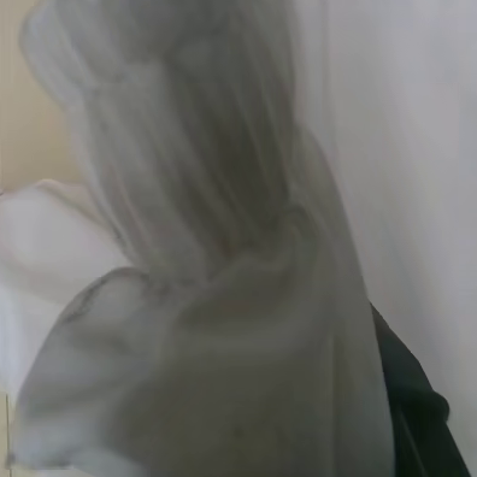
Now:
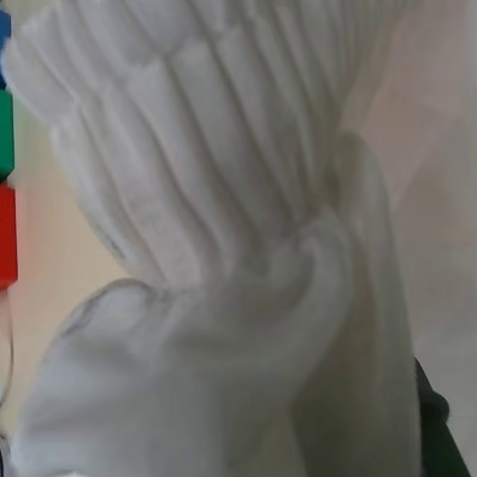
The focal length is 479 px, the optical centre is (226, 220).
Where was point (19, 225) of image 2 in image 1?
out of view
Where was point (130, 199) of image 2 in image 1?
moved
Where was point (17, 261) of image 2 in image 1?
out of view
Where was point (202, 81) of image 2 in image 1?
moved
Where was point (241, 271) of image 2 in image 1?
moved
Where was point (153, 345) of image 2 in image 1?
moved
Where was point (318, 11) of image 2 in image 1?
moved
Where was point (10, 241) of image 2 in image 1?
out of view
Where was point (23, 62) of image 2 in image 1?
moved
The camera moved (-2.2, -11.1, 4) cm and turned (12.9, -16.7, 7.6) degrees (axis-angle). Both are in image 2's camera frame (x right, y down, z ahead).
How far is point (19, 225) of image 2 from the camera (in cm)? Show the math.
Match in image 1: out of view, so can't triangulate
Estimated depth ≈ 47.9 cm
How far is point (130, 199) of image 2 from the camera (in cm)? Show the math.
Match in image 1: it moved, so can't triangulate
Estimated depth ≈ 8.3 cm
